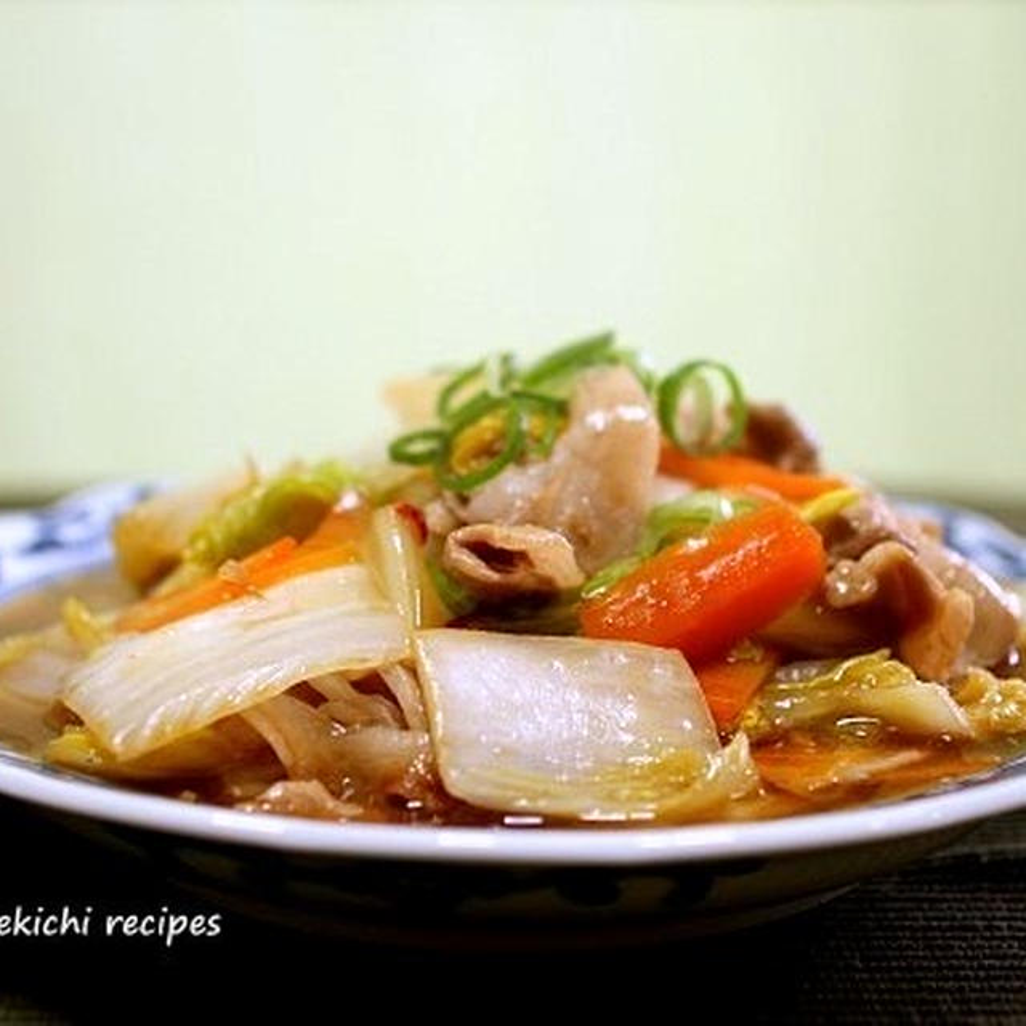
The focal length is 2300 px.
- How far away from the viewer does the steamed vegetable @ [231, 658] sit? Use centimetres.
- Somewhere near 36.0 cm.
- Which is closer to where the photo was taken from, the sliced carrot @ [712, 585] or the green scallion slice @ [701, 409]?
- The sliced carrot.
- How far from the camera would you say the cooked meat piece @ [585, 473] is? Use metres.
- I'd estimate 0.394 m.
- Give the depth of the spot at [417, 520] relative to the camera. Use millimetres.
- Depth: 393 mm.
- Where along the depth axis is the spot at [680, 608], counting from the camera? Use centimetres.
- The depth is 36.8 cm.
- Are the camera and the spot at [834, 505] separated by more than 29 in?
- No
